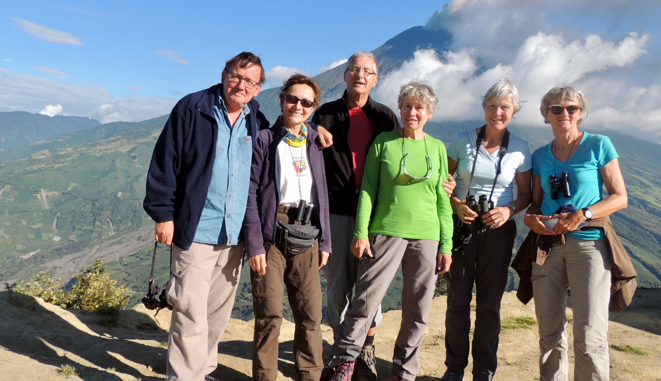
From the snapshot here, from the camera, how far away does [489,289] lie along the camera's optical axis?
159 inches

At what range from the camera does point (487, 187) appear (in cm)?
410

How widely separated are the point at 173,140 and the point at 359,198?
6.48 feet

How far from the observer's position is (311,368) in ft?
12.4

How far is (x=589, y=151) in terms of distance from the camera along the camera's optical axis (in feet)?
11.9

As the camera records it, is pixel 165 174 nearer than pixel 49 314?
Yes

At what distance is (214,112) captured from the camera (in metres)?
3.66

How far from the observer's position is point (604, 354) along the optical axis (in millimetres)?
3455

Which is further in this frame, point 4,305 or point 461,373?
point 4,305

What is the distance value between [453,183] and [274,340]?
8.21ft

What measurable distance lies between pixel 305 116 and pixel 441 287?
17342 mm

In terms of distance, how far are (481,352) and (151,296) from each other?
3.59 meters

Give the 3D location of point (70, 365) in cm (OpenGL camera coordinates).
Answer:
(-331, -223, -481)

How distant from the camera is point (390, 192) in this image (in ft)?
13.1

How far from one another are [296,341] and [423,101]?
283 centimetres

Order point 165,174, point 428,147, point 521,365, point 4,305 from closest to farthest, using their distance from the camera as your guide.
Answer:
point 165,174 < point 428,147 < point 521,365 < point 4,305

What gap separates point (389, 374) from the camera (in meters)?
4.82

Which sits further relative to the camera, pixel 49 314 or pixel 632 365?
pixel 49 314

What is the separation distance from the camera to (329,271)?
15.2ft

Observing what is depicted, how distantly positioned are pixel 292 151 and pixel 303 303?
1.56m

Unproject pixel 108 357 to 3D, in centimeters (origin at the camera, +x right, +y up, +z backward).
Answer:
(-303, -228, -515)

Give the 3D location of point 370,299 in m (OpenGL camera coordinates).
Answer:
(0.41, -1.14, -3.94)

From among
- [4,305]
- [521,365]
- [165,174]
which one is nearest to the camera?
[165,174]
